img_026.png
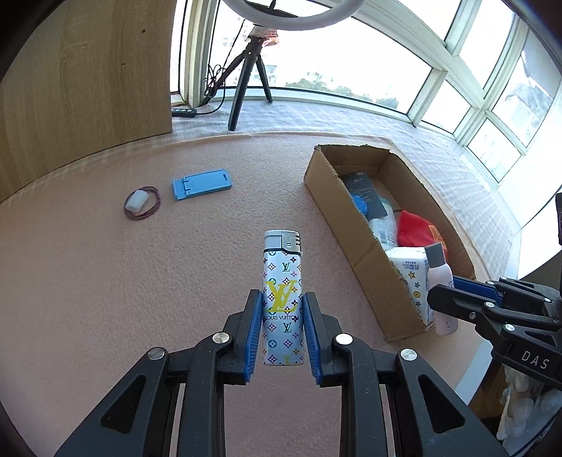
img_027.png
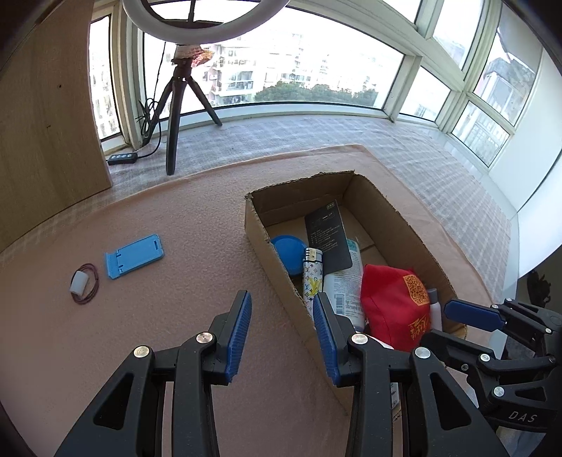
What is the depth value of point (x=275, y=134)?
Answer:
About 43.4 cm.
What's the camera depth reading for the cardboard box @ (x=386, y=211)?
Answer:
About 25.7 cm.
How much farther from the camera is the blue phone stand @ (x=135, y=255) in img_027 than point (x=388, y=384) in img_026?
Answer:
15.1 cm.
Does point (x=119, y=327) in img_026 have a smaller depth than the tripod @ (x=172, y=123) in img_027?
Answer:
Yes.
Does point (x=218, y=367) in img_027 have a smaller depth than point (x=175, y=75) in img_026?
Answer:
Yes.
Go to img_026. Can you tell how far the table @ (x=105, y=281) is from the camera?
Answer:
About 17.0 cm.
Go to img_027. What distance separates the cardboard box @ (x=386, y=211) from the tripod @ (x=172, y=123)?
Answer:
About 34.3 cm.
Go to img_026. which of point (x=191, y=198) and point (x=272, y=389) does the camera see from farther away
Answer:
Point (x=191, y=198).
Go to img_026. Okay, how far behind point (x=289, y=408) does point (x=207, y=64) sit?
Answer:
About 16.8 cm.
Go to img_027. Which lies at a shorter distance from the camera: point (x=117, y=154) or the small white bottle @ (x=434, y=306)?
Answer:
The small white bottle @ (x=434, y=306).
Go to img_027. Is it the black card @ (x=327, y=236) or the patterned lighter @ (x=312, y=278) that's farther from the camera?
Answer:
The black card.
